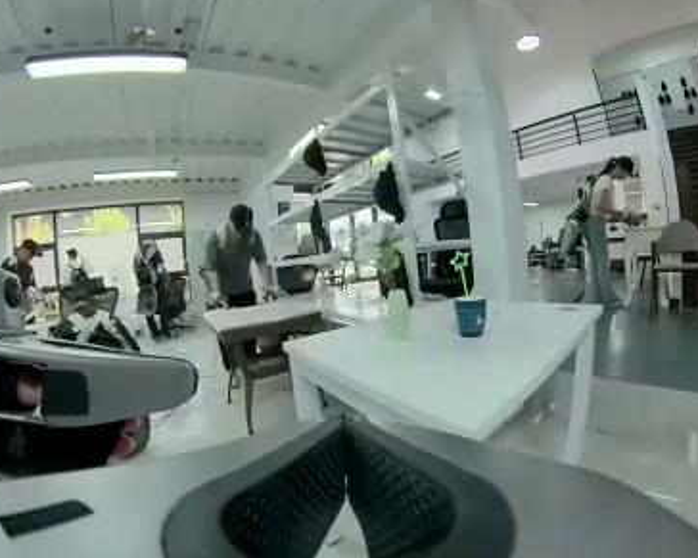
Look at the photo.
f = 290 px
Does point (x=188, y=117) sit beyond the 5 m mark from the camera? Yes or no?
no
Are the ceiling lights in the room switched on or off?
The ceiling lights are switched on.
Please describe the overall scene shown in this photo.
The photo shows a bright, spacious indoor workspace with white walls, a high ceiling and several tables and chairs. A number of people are standing or working around the room, and large windows are visible on the left. In the foreground, parts of the gripper are visible in front of a white table holding a few small items.
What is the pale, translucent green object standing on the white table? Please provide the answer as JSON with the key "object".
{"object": "vase"}
